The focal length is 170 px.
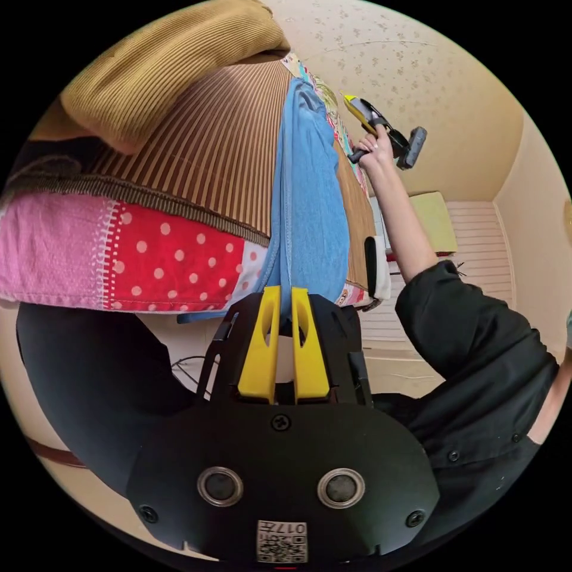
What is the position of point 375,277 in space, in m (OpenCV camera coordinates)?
(0.524, -0.090, 0.933)

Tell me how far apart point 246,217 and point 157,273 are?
0.113 m

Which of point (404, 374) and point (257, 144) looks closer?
point (257, 144)

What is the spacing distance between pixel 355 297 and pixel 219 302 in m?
0.601

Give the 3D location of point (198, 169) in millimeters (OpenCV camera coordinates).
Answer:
(-88, -121, 124)

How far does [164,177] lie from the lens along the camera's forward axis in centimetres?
9.7

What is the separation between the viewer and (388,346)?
239.8 centimetres

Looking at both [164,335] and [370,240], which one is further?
[370,240]

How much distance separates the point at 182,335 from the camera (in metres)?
0.737

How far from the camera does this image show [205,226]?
0.138 m

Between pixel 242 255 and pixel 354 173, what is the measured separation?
1254mm

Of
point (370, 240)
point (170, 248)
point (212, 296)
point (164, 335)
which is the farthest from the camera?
point (370, 240)

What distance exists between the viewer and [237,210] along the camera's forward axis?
0.167 meters

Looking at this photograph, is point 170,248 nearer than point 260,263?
Yes

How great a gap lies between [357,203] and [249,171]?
896mm

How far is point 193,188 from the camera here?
0.404ft

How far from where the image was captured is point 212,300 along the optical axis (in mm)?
175

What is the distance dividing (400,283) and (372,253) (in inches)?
77.22

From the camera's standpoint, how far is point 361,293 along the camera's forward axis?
0.754m

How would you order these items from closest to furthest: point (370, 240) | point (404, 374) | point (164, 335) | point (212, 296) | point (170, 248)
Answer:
point (170, 248) < point (212, 296) < point (164, 335) < point (370, 240) < point (404, 374)

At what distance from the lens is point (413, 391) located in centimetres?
105.0

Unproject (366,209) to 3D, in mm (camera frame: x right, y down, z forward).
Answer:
(604, -645, 1128)

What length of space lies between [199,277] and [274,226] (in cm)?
12.0
